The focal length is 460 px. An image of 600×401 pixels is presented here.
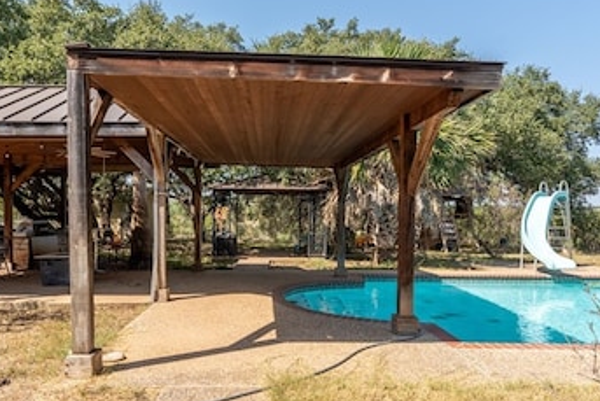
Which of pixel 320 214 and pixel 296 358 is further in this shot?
pixel 320 214

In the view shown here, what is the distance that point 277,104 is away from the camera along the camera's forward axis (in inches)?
234

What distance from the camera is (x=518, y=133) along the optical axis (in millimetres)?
20567

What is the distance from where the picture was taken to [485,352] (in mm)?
5485

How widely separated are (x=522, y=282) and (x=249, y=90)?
1032 cm

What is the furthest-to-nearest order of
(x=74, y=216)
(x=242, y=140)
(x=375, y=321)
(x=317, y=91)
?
(x=242, y=140) > (x=375, y=321) > (x=317, y=91) > (x=74, y=216)

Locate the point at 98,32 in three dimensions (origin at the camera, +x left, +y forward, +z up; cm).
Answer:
(929, 2087, 767)

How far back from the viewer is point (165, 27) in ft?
83.1

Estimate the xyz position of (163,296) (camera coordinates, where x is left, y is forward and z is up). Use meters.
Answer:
(2.44, 7.93, -1.71)

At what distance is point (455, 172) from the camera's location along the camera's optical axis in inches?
601

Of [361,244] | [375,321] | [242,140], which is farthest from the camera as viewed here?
[361,244]

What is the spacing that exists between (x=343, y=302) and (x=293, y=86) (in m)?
6.11

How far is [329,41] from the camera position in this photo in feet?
83.8

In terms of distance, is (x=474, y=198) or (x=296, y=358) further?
(x=474, y=198)

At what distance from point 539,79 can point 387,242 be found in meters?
18.2

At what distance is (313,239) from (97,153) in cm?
929

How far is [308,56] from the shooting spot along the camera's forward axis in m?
4.58

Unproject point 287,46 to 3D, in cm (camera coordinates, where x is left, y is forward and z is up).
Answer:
(85, 2748, 888)

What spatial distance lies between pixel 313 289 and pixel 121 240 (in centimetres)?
901

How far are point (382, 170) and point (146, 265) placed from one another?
7847 millimetres

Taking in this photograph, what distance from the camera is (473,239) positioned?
20.1 m

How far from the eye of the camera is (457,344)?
580cm

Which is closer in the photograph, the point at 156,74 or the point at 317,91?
the point at 156,74
